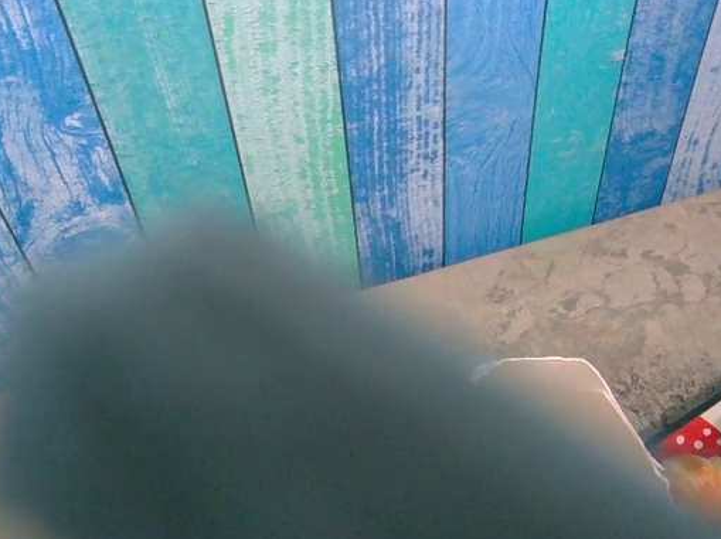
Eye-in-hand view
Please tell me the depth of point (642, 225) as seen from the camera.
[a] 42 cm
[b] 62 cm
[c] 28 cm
[b] 62 cm
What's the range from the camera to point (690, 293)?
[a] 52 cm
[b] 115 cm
[a] 52 cm
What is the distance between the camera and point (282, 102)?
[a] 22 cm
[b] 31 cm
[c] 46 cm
[c] 46 cm
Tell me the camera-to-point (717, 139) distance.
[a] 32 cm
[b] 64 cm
[b] 64 cm
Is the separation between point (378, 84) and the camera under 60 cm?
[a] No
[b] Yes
[b] Yes
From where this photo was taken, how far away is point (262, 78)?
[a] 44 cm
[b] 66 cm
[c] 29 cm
[a] 44 cm
